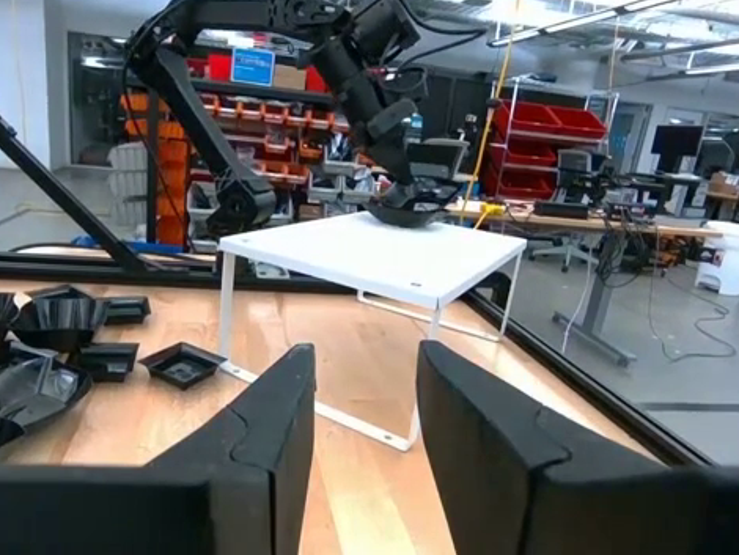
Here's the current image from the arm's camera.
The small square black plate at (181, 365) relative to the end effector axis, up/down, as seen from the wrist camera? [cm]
20.9 down

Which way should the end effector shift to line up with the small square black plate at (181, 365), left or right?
left

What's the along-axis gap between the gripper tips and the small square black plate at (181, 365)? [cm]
34.7

